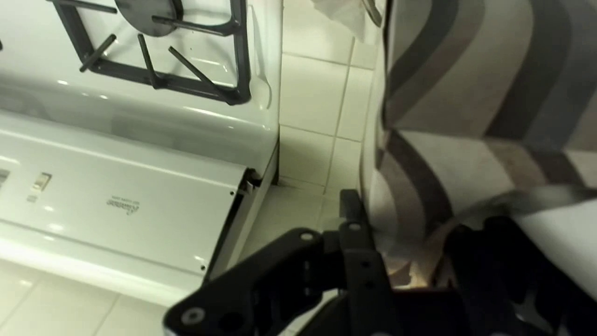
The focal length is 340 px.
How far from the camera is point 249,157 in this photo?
1.669ft

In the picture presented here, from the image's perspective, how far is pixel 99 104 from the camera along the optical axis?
57.1 cm

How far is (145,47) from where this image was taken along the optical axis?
43.5 cm

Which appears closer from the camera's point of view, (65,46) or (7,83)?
(65,46)

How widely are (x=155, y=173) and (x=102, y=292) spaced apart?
191 mm

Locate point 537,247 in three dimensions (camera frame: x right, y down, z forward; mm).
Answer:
(77, 25, 112)

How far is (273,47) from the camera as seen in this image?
1.346 feet

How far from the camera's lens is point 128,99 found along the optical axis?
54.5 cm

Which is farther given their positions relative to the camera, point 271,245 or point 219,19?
point 219,19

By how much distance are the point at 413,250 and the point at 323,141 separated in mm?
399

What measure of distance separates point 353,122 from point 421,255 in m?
0.364

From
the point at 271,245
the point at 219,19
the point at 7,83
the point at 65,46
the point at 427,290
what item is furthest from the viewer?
the point at 7,83

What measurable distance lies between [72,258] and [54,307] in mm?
136

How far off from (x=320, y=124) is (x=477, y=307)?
0.409 meters

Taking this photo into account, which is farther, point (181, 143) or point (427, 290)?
point (181, 143)

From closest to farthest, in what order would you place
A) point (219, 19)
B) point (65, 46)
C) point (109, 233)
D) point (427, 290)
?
1. point (427, 290)
2. point (109, 233)
3. point (219, 19)
4. point (65, 46)

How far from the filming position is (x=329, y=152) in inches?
20.08

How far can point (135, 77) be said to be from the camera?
505mm

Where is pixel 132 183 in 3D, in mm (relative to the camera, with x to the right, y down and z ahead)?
(-204, 17, 416)

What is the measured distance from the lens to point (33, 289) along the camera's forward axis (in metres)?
0.463

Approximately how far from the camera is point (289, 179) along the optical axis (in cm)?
57.9

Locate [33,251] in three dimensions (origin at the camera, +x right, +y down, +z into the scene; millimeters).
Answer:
(-295, 90, 378)
